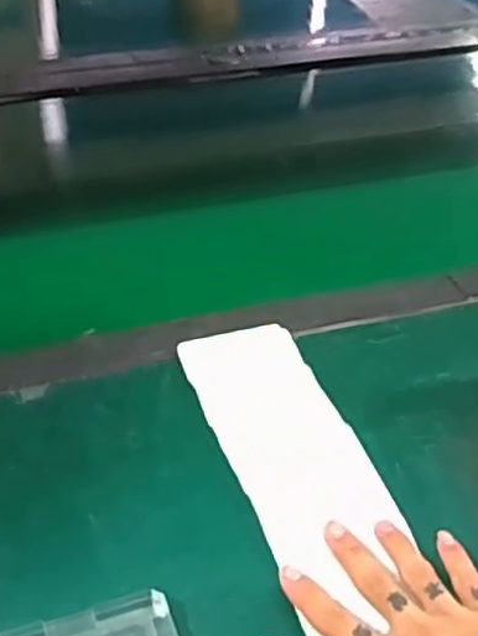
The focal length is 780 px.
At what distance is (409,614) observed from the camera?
0.40 m

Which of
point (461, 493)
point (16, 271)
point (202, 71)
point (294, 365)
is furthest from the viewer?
point (202, 71)

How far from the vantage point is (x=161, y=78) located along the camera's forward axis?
0.94m

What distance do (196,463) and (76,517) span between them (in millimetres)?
85

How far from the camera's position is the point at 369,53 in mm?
998

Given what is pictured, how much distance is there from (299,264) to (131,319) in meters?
0.20

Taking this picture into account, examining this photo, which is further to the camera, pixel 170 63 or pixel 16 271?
pixel 170 63

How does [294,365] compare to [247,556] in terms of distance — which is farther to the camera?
[294,365]

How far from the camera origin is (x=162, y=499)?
47.9 cm

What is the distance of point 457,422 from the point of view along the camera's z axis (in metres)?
0.55

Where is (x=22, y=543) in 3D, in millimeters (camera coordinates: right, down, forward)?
(-130, 137, 451)

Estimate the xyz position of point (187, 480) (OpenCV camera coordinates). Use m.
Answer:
(-0.033, 0.106, 0.490)

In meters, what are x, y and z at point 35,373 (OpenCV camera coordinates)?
(-0.149, 0.041, 0.559)

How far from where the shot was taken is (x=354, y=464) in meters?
0.50

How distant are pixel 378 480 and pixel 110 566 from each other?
0.574 ft

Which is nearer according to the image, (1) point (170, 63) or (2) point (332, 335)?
(2) point (332, 335)

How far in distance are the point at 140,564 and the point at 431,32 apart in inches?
33.61

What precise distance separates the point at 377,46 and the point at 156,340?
595 millimetres

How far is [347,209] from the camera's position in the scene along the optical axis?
34.24 inches

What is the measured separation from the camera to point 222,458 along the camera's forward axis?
1.650 ft

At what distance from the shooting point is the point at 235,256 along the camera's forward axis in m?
0.87

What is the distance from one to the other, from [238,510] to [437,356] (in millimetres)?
215

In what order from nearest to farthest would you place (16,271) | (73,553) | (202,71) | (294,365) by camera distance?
(73,553), (294,365), (16,271), (202,71)
